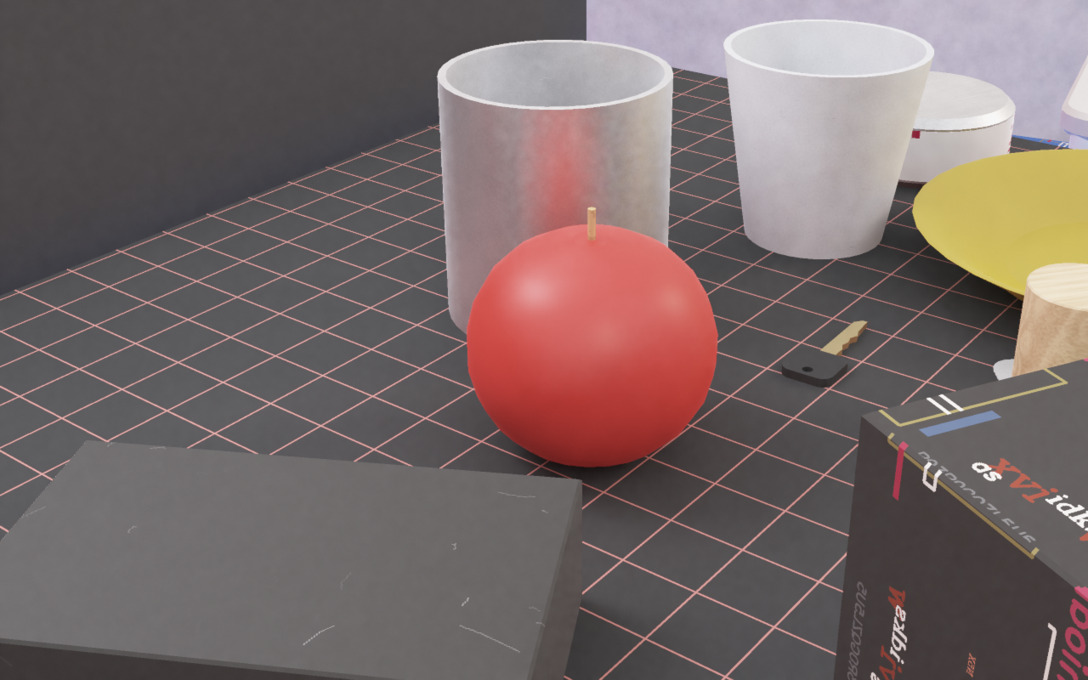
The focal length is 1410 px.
Tell me the distance between the camera and the mug at (x=548, y=150).
Roughly 49.5cm.
How far does the camera sit from the spot at pixel (x=578, y=506)?
Roughly 37.9cm.
I need to know which is nearer the camera, the spot at pixel (x=1055, y=422) or the cup at (x=822, y=130).
The spot at pixel (x=1055, y=422).
Tell me the distance from the viewpoint to the key at (x=823, y=360).
Roughly 51.9cm.
What's the spatial distance between the mug at (x=548, y=150) and the cup at (x=822, y=130)?
Roughly 13.6cm.
Where along the depth axis is the spot at pixel (x=509, y=584), counting from the camera?
Roughly 34.2cm.
How far would I have to move to get from the key at (x=823, y=360) to the spot at pixel (x=713, y=274) in a straight line?
Roughly 8.9cm.
